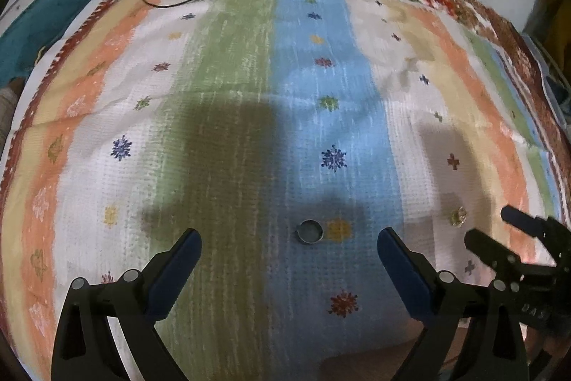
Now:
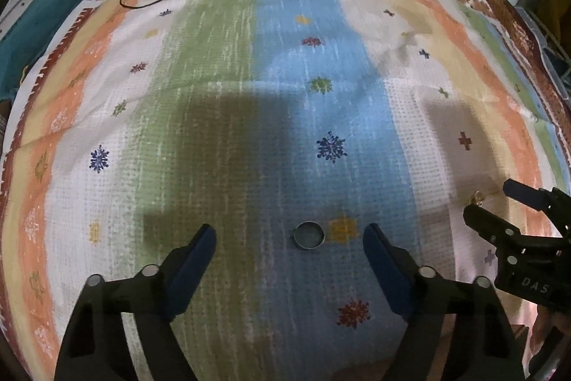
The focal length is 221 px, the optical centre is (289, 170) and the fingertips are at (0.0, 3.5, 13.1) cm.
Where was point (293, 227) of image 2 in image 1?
[297, 224]
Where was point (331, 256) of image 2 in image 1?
[327, 252]
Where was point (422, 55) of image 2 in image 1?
[422, 81]
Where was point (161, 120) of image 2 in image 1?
[184, 119]
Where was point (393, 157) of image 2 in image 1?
[386, 171]
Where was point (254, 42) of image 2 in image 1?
[272, 56]
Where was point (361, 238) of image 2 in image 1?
[354, 238]
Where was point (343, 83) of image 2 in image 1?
[349, 103]
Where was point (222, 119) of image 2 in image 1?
[241, 125]
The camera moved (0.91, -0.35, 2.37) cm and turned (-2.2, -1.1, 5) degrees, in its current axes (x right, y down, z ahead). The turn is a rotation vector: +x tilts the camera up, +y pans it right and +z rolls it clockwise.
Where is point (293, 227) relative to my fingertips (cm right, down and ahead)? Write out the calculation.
In image 1: (297, 224)
Lens distortion: small
With the camera's turn undone = (297, 224) rotated by (2.2, 1.1, -5) degrees = (305, 214)
Shift in y = 214 - 227 = -13 px
Pixels from centre = 214 - 170 = 44 px
Depth = (focal length × move down - pixels from centre × move ahead) / shift = (221 × (-0.35) - 44 × 2.37) / (-13) = (-77.35 - 104.28) / (-13) = -181.63 / (-13) = 14.0 cm
Right of the camera = (x - centre x) × depth / focal length = (293 - 289) × 14.0 / 221 = 0.3 cm
Down from the camera = (y - centre y) × depth / focal length = (227 - 170) × 14.0 / 221 = 3.6 cm
Offset = (right, down, depth) - fingertips = (0.3, 3.6, 14.0) - (0.0, 3.5, 13.1) = (0.3, 0.1, 0.9) cm
Is that point where the fingertips would close? maybe
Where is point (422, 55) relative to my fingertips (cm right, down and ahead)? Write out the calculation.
In image 1: (422, 81)
Lens distortion: too large to triangulate
Estimated depth ≈ 19.9 cm
Right of the camera ≈ 15.6 cm
Down from the camera ≈ -13.5 cm
Offset = (right, down, depth) - fingertips = (15.6, -13.5, 19.9) - (0.0, 3.5, 13.1) = (15.6, -17.0, 6.8) cm
Is that point where the fingertips would close? no
